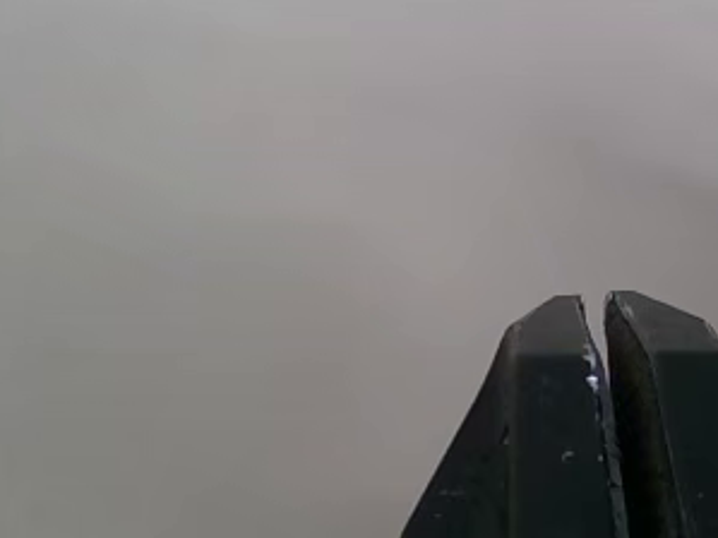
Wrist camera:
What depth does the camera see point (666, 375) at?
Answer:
Along the camera's viewing axis, point (666, 375) is 2.7 in out.
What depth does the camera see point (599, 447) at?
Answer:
Along the camera's viewing axis, point (599, 447) is 2.6 in out.
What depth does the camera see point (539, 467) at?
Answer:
Along the camera's viewing axis, point (539, 467) is 2.5 in out.
